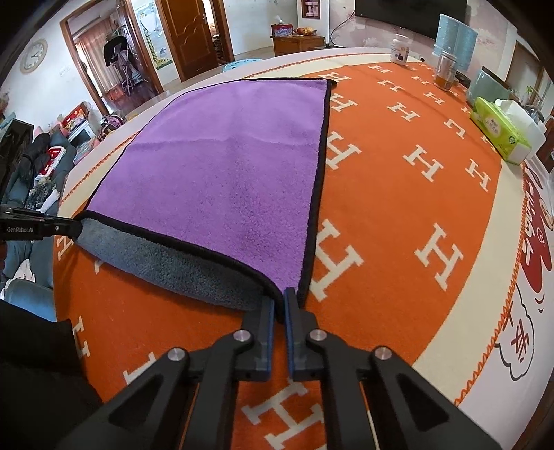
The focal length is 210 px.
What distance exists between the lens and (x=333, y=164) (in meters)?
0.19

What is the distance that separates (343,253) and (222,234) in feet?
0.30

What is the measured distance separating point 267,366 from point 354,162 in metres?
0.19

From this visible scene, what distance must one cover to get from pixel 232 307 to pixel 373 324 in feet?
0.31

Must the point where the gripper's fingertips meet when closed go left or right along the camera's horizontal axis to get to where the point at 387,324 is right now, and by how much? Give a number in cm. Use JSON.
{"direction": "right", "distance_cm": 7.5}

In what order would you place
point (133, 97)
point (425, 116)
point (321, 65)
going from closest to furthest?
point (425, 116) < point (321, 65) < point (133, 97)

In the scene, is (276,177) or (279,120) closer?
(276,177)

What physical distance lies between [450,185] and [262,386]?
26.1 centimetres

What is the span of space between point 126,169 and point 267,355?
0.28 metres

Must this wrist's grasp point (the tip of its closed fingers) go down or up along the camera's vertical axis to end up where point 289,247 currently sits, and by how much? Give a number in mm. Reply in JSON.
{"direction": "up", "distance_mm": 30}

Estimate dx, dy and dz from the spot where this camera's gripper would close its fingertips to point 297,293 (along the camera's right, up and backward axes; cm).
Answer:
(1.2, 0.1, -0.5)

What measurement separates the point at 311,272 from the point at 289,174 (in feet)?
0.29

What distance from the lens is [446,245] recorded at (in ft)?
0.47

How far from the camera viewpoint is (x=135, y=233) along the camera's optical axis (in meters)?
0.15

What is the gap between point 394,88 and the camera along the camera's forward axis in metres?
0.28

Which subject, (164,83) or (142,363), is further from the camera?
(164,83)

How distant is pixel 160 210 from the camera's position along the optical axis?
0.18 metres

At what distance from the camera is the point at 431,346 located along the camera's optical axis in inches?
4.34

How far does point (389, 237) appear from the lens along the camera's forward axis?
15.2 cm

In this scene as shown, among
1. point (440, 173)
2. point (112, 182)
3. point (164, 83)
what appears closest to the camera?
point (440, 173)

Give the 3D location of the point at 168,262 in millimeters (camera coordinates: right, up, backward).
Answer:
(-85, -19, -148)

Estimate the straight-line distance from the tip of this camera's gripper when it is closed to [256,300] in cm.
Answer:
1.6

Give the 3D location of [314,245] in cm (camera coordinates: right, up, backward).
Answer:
(2.6, -0.5, -15.1)

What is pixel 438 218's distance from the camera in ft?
0.51

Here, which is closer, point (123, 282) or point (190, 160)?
point (123, 282)

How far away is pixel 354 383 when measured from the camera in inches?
2.01

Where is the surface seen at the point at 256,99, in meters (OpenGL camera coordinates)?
(-0.030, 0.193, -0.249)
